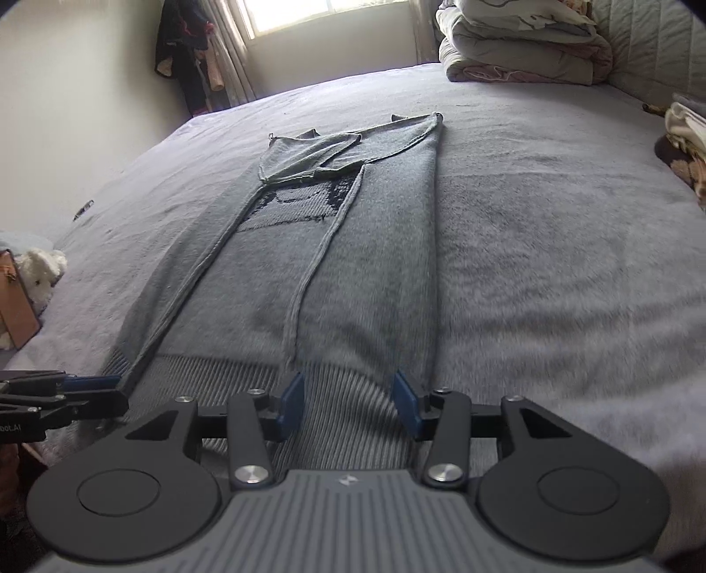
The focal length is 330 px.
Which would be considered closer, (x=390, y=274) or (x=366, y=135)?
(x=390, y=274)

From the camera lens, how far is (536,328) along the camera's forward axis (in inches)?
6.61

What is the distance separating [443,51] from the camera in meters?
0.94

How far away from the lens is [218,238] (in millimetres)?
324

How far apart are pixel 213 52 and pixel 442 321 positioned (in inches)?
111.34

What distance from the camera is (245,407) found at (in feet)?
0.27

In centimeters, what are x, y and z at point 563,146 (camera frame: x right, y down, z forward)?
(28.9, -20.5, 33.6)

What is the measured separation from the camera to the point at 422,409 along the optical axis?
9.1 cm

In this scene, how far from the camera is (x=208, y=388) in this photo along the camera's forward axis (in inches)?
7.40

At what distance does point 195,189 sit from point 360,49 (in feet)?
7.67

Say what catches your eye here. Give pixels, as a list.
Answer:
- white plush toy [39,273]

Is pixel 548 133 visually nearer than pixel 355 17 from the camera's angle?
Yes

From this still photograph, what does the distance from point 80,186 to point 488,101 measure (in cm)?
213.8

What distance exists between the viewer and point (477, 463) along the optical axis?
11.4 centimetres

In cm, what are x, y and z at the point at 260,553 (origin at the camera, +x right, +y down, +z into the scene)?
(-1.3, 3.9, 3.7)

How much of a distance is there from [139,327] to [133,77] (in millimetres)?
2586

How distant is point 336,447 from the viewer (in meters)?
0.14

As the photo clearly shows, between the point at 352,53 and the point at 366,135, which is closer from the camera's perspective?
the point at 366,135
